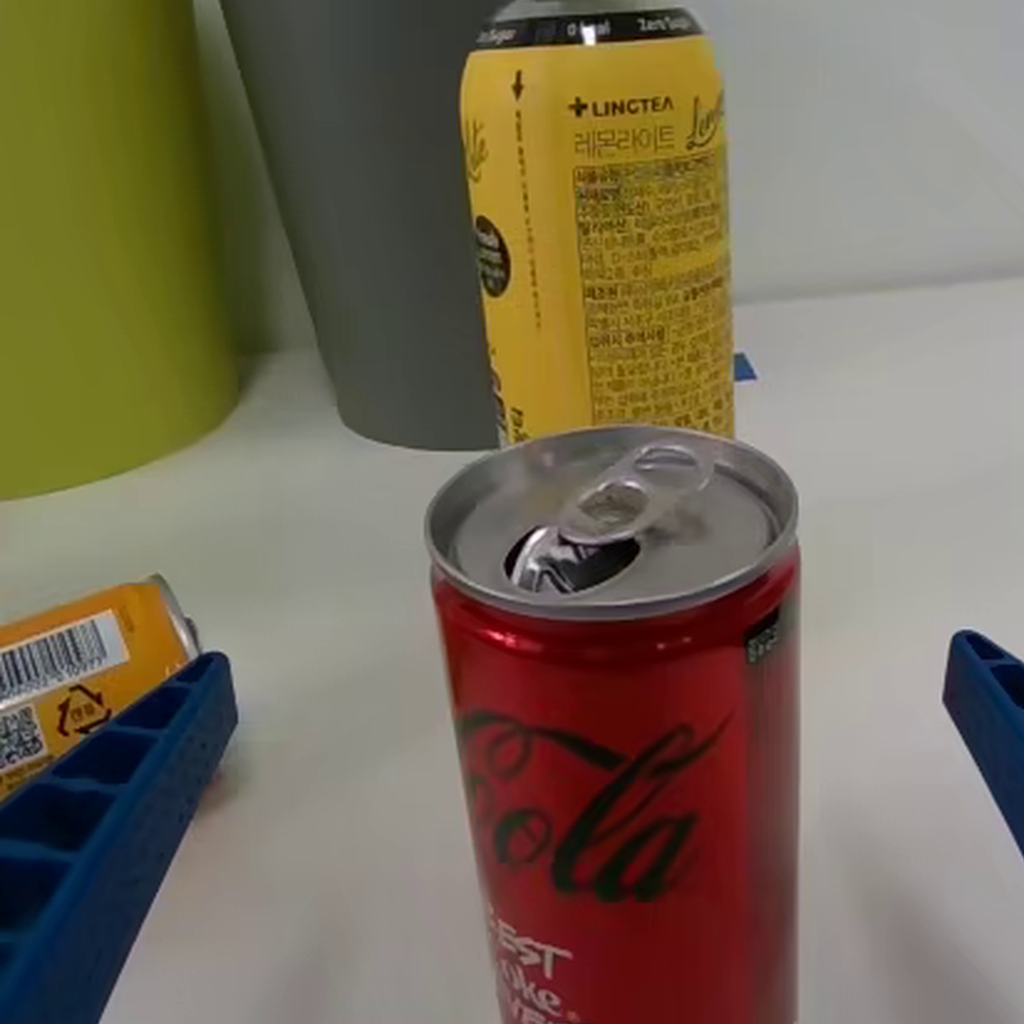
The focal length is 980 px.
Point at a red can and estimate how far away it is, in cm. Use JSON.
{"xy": [621, 757], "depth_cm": 12.0}
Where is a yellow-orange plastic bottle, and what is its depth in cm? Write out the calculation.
Position in the image: (596, 226)
Edges: (465, 138), (723, 126)
Apparent size = sqrt((723 - 465)^2 + (138 - 126)^2) = 258 px
Physical size: about 5.8 cm
Distance from the camera = focal length * physical size / apparent size = 980 * 5.8 / 258 = 22.0 cm
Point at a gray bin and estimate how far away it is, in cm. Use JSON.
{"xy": [350, 140], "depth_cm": 35.7}
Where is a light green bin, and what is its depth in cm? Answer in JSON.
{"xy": [100, 192], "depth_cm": 37.8}
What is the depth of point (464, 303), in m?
0.38
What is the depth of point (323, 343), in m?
0.43
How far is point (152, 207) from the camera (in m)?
0.40
